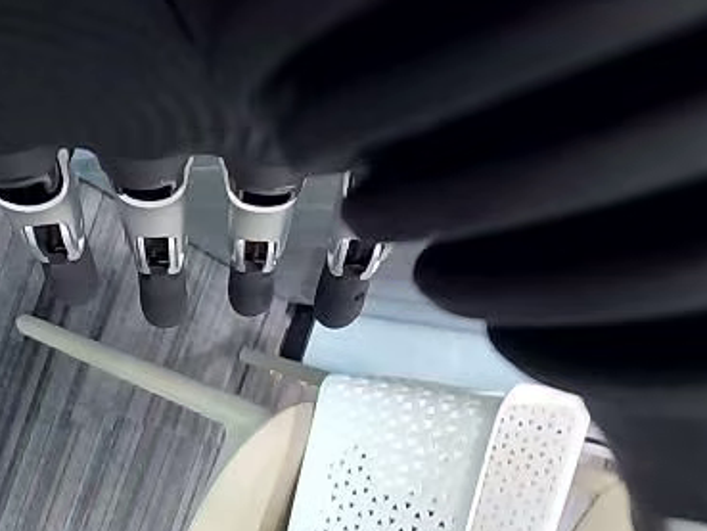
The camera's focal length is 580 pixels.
1. Say the depth of pixel <261, 359>. I need it in inches. Just the number.
40.4
2. How far are pixel <23, 317> and pixel <37, 106> from each other in inches? Just the number.
28.1
3. closer to camera: pixel <46, 45> or pixel <50, 522>?
pixel <46, 45>
